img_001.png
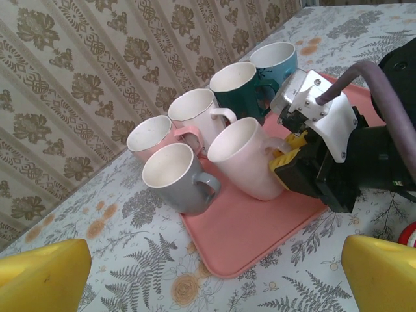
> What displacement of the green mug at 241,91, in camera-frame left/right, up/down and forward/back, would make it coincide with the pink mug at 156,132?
140 mm to the left, 63 mm down, 34 mm forward
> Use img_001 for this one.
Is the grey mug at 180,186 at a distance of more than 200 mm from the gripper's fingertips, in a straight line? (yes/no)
yes
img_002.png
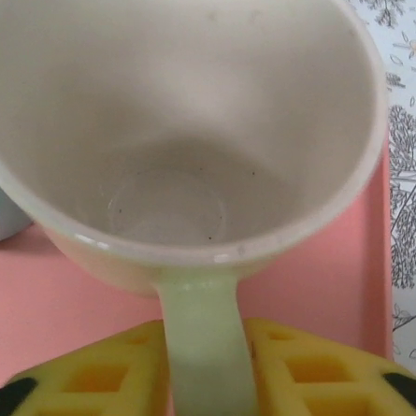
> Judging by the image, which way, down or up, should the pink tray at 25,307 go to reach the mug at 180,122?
up
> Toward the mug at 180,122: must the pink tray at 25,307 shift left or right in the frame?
right
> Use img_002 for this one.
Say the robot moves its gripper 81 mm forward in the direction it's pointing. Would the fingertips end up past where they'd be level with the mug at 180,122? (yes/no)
yes
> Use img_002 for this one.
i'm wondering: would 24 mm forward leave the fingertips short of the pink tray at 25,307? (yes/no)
yes
